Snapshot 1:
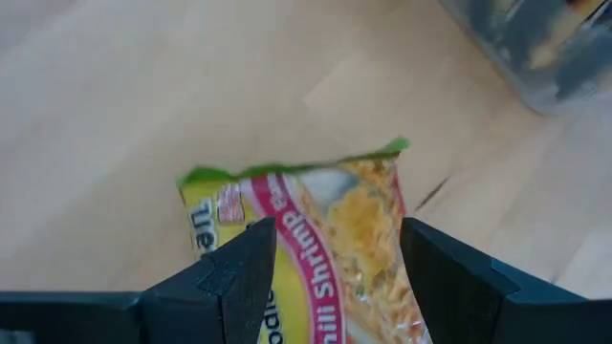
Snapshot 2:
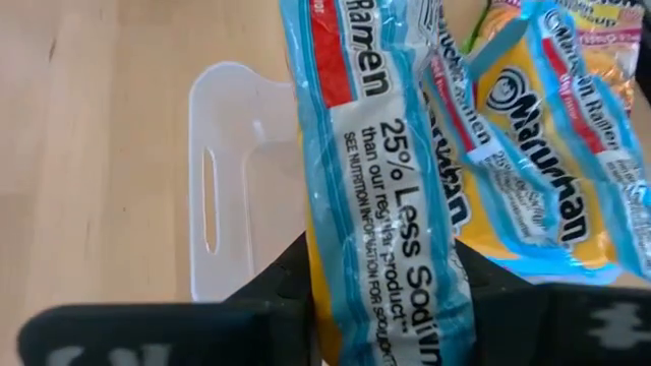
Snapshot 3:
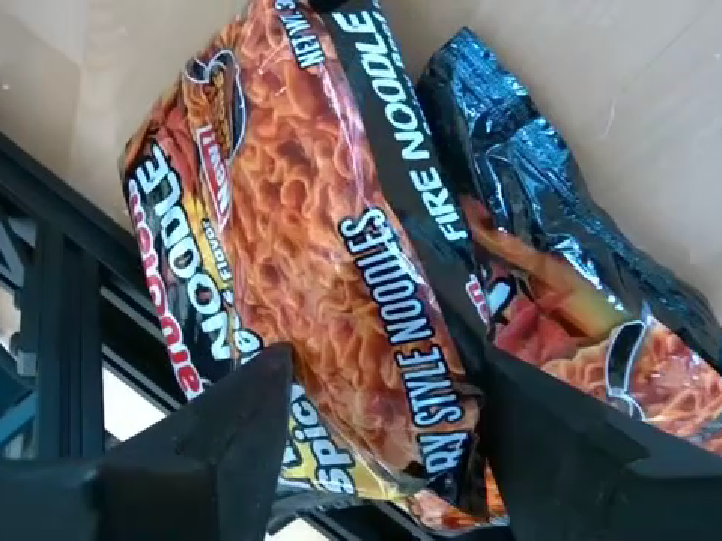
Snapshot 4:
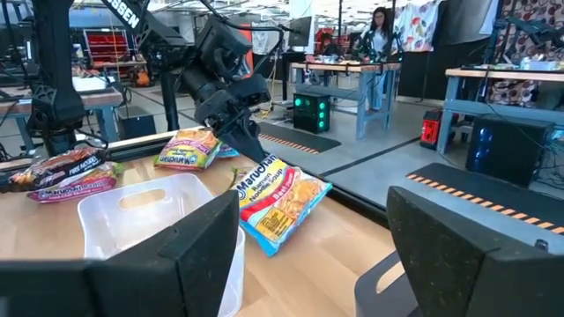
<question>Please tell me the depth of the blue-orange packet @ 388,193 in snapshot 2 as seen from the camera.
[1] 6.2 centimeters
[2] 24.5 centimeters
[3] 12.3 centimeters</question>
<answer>1</answer>
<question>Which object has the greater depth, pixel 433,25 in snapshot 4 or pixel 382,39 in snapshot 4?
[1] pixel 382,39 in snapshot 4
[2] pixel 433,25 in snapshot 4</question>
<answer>2</answer>
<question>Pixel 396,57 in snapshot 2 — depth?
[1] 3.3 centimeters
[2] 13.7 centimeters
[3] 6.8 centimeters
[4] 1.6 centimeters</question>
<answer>3</answer>
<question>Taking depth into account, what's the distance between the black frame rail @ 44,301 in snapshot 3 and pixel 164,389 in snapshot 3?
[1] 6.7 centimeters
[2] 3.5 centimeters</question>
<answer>1</answer>
